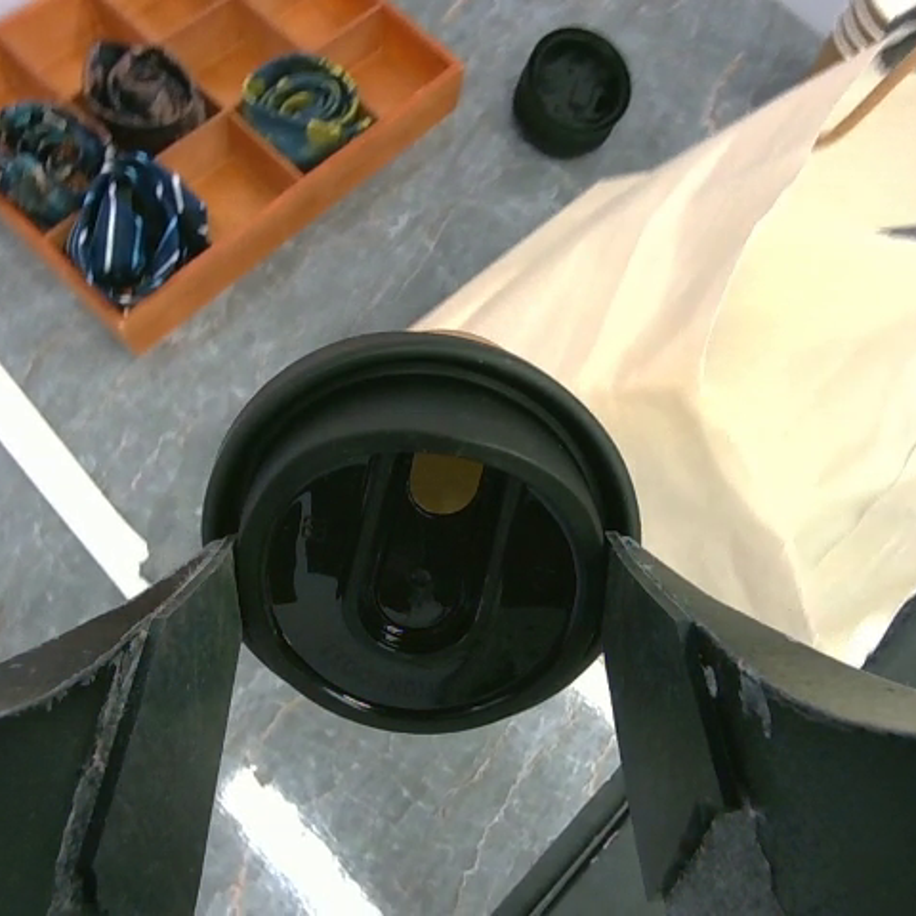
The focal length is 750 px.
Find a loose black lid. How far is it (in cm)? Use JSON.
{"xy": [571, 86], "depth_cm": 61.3}
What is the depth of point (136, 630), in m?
0.095
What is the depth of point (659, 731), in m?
0.110
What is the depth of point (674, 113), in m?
0.676
